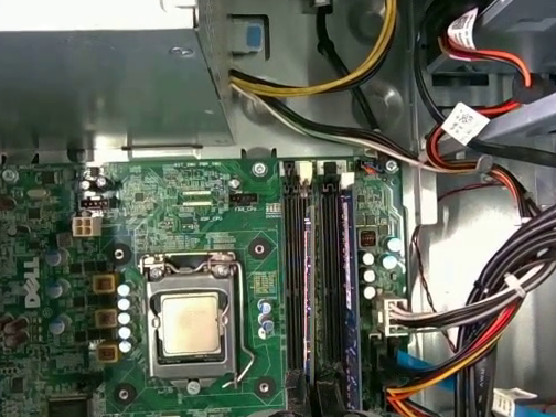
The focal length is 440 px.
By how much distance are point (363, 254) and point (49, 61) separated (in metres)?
0.17

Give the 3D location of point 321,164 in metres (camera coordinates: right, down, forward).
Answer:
(0.024, -0.024, 0.239)

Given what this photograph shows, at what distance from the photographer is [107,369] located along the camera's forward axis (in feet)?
0.76

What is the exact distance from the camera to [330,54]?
25.1 cm

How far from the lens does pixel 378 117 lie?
0.840 feet

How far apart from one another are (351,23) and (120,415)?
254 mm

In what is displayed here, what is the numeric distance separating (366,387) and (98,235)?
0.532 feet

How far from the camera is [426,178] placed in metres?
0.25

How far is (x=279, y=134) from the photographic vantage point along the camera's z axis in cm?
25.1

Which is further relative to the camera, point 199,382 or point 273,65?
point 273,65

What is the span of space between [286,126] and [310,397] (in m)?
0.15

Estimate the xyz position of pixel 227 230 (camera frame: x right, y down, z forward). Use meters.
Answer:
(-0.027, 0.012, 0.238)

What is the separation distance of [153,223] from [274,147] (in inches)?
3.10

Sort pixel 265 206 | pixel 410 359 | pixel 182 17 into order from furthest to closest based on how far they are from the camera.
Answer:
pixel 265 206 → pixel 410 359 → pixel 182 17

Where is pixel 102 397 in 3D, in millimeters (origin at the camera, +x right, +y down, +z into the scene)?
(-94, 101, 231)

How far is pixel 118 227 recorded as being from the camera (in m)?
0.23

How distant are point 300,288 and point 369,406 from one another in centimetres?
7.1

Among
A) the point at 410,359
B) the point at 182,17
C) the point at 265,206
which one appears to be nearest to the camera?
the point at 182,17

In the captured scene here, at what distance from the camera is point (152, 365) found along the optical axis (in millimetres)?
227

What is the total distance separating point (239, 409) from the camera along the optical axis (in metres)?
0.23

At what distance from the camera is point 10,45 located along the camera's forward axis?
10.5 cm

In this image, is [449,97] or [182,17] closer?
[182,17]
